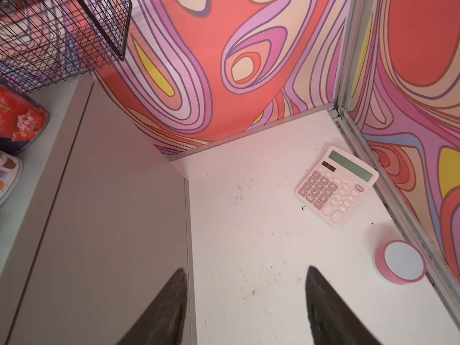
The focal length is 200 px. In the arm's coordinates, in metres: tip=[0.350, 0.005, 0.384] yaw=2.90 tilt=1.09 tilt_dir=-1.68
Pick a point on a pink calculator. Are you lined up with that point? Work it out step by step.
Pink calculator: pixel (332, 191)
Going straight down, the gripper lands at: (287, 303)
Offset right in the picture ≈ 0.127 m
Offset up in the picture ≈ 0.196 m
Picture right, in the arm's axes = (cos(yaw), sin(yaw)) = (cos(2.90), sin(2.90)) = (-0.971, 0.239)
Picture up, in the arm's axes = (-sin(yaw), cos(yaw)) = (-0.239, -0.971)
Move = offset right × picture right + offset up × picture up = 0.127 × (-0.971, 0.239) + 0.196 × (-0.239, -0.971) = (-0.170, -0.160) m
Goal = tip + move = (0.350, 0.005) + (-0.170, -0.160) = (0.180, -0.155) m
Length of the move = √((-0.170)² + (-0.160)²) = 0.233 m
Lined up (within 0.02 m)? 0.233 ≥ 0.02, so no
